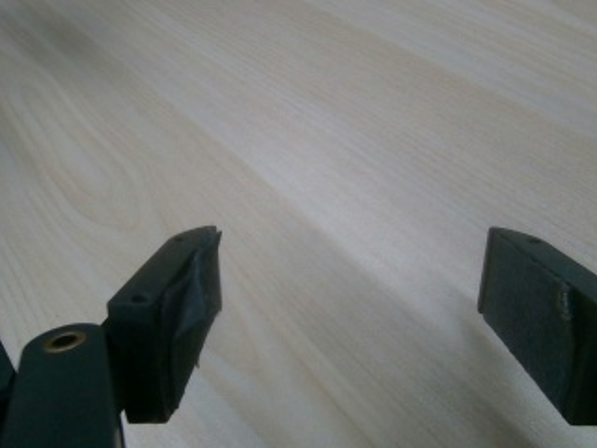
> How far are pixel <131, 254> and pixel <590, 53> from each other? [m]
Straight line: 0.187 meters.
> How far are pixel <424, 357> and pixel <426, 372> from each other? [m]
Straight line: 0.004 meters.
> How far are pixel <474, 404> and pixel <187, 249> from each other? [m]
Straight line: 0.086 meters.
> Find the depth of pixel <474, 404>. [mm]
The depth is 107 millimeters.
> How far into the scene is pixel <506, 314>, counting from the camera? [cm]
Roughly 8.5 centimeters.
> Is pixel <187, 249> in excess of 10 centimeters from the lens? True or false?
false
